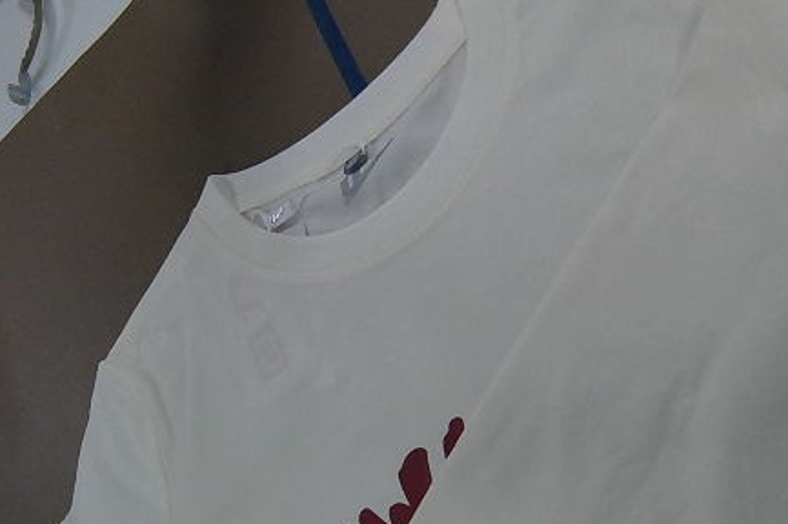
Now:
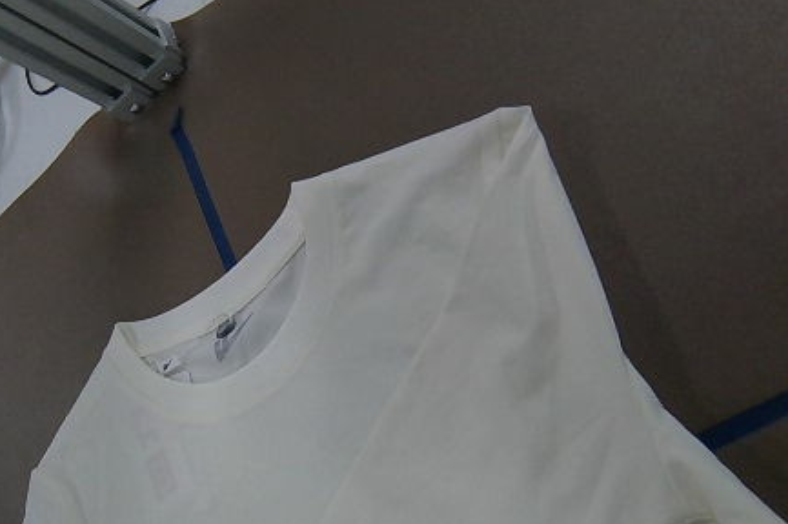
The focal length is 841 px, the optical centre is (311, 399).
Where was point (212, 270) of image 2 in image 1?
[335, 99]
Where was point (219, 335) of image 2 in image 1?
[347, 171]
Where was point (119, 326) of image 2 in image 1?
[212, 180]
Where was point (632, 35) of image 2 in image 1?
out of view
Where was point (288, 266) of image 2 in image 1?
[441, 77]
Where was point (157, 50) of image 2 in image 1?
out of view
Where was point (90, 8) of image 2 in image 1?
out of view
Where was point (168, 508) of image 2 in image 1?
[277, 391]
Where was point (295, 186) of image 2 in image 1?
out of view
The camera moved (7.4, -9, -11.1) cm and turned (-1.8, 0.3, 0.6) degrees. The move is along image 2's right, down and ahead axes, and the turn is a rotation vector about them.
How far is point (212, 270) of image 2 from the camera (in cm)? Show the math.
In image 1: (335, 99)
Lens distortion: small
Corrected for the turn = (335, 99) rotated by (1.8, -0.3, -0.6) degrees = (328, 69)
Parallax in y = 69 - 270 = -201 px
Pixels from centre = 69 - 399 = -330 px
Depth = (focal length × move down - pixels from centre × move ahead) / parallax = (841 × (-9) - (-330) × (-11.1)) / (-201) = (-7569 - 3663) / (-201) = -11232 / (-201) = 55.9 cm
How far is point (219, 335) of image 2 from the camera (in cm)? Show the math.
In image 1: (347, 171)
Lens distortion: small
Corrected for the turn = (347, 171) rotated by (1.8, -0.3, -0.6) degrees = (340, 142)
Parallax in y = 142 - 335 = -193 px
Pixels from centre = 142 - 399 = -257 px
Depth = (focal length × move down - pixels from centre × move ahead) / parallax = (841 × (-9) - (-257) × (-11.1)) / (-193) = (-7569 - 2852.7) / (-193) = -10421.7 / (-193) = 54.0 cm
